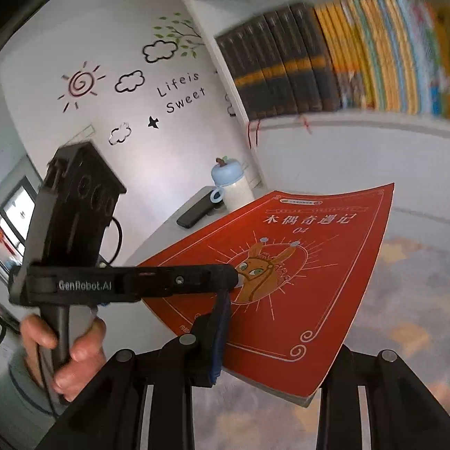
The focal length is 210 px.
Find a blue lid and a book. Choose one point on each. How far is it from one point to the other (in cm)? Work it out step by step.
Blue lid: at (226, 172), depth ~ 41.4 cm
Book: at (303, 253), depth ~ 13.9 cm
Gap across the image ~ 17.1 cm
Depth gap = 41.4 - 13.9 = 27.5 cm
Total distance = sqrt(gap across the image**2 + depth gap**2) = sqrt(17.1**2 + 27.5**2) = 32.4 cm
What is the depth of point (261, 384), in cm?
7.3
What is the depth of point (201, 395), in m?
0.226
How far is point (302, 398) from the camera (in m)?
0.061
